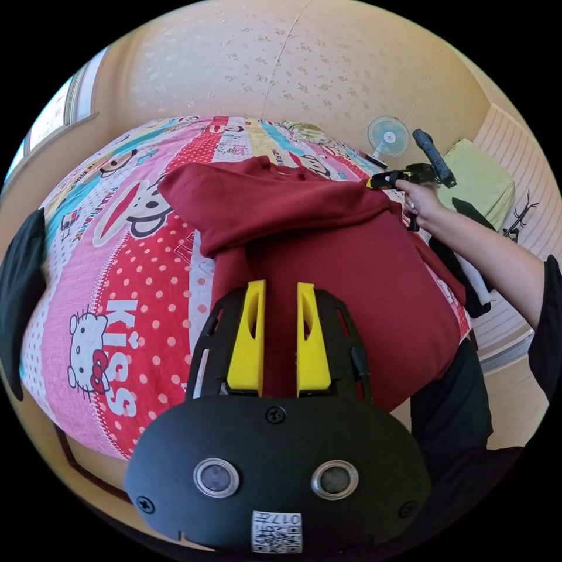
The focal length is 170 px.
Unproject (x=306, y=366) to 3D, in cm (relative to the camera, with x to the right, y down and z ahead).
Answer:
(1.1, 3.6, 6.9)

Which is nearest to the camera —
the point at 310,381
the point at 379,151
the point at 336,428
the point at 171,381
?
the point at 336,428

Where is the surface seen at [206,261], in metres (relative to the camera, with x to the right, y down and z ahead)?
(-0.089, -0.029, 0.181)

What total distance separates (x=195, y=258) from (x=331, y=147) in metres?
1.24

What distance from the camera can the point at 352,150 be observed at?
1.14 m

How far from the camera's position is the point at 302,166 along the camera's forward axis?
465 millimetres

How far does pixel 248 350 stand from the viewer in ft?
0.24

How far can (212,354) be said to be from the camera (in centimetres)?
7.1

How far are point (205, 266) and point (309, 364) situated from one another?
0.519 ft

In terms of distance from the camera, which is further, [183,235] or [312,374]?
[183,235]

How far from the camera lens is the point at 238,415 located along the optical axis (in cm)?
4.5

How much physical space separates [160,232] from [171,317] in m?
0.13

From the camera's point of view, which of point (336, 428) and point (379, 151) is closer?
point (336, 428)

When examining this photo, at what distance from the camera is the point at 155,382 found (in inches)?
3.88

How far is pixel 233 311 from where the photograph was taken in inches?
3.71

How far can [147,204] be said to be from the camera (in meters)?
0.21

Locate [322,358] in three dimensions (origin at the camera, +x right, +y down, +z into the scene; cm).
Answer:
(1.9, 3.4, 7.2)

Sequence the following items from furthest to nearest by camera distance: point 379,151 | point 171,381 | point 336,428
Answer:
point 379,151, point 171,381, point 336,428

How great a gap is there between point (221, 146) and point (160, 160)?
20.4cm

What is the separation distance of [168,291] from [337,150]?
1.23 metres

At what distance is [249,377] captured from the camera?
2.49 inches

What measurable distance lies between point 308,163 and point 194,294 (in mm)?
600

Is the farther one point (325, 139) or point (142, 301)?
point (325, 139)
